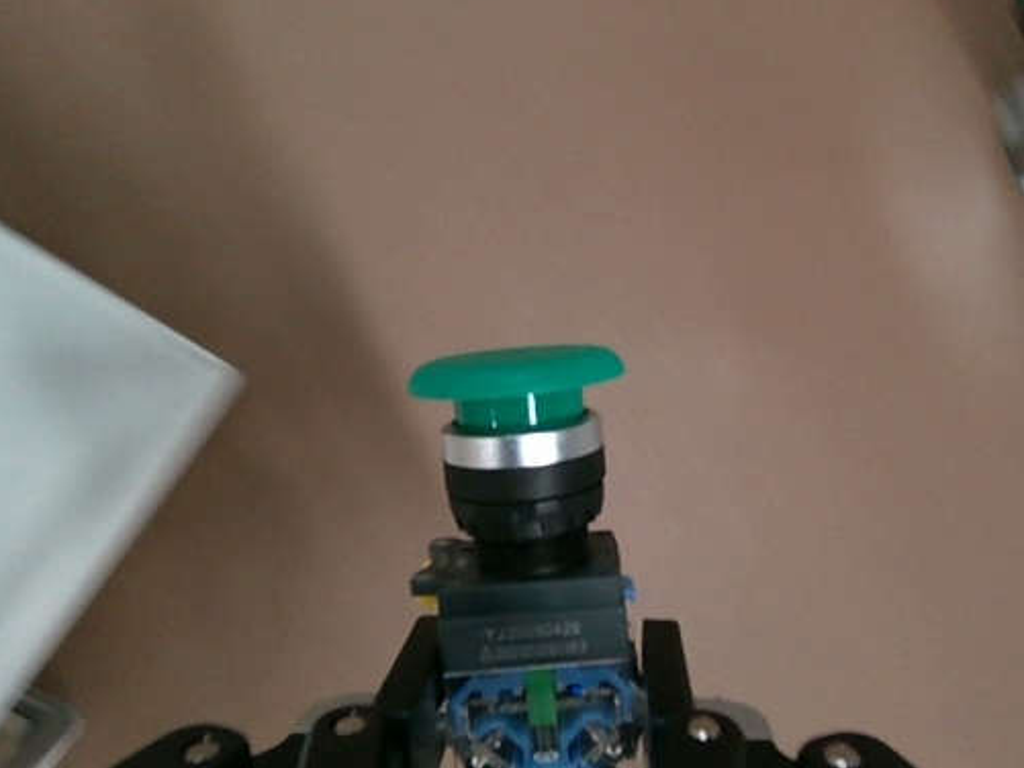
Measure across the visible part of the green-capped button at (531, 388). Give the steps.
Actual span ≈ 3.3 cm
Edges: (429, 399), (608, 381)
Span in the image = √((608 - 429)² + (399 - 381)²) = 180 px
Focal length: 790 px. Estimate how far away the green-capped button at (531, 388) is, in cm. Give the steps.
Depth = focal length · actual span / span in the image = 790 · 3.3 / 180 = 14.5 cm
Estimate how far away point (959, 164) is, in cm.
45.4
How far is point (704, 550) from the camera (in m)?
0.422
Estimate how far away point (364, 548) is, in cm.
38.8
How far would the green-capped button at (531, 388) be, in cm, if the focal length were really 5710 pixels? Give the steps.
Depth = focal length · actual span / span in the image = 5710 · 3.3 / 180 = 104.7 cm
